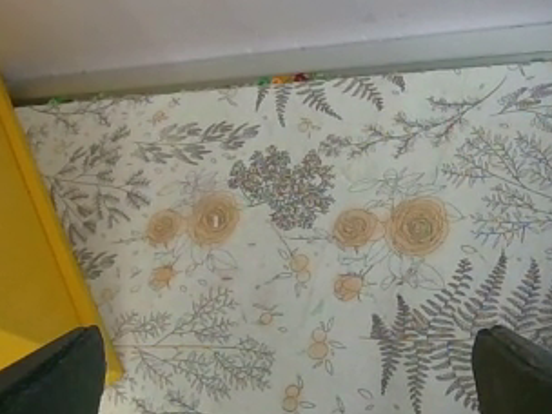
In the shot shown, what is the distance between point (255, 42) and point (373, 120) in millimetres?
126

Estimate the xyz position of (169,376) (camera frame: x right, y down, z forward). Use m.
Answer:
(-0.071, 0.114, 0.471)

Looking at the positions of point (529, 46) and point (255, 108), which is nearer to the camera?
point (529, 46)

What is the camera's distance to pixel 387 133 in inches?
18.83

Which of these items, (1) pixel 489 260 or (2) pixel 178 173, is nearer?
(1) pixel 489 260

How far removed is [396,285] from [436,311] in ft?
0.098

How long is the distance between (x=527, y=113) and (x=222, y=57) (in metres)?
0.244

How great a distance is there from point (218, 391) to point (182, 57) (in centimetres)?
27.8

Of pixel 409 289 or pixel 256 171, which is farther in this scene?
pixel 256 171

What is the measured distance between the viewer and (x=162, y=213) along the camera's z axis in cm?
52.8

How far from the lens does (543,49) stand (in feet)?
1.514

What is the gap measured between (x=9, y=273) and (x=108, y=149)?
155mm

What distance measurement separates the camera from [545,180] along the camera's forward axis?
42.1cm

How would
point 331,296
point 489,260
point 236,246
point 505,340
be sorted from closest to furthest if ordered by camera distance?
point 505,340
point 489,260
point 331,296
point 236,246

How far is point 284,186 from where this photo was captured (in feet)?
1.623

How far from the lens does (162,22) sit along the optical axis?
1.800 feet

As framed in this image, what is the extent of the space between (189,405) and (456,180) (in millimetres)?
223

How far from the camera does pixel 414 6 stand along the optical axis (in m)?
0.487

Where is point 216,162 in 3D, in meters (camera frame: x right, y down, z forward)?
(-0.043, -0.032, 0.526)

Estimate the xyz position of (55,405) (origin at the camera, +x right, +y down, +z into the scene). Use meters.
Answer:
(-0.037, 0.033, 0.117)

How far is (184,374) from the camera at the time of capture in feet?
1.530

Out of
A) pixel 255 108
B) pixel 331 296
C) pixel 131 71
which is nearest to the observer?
pixel 331 296

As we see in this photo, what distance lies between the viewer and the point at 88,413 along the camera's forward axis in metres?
0.137
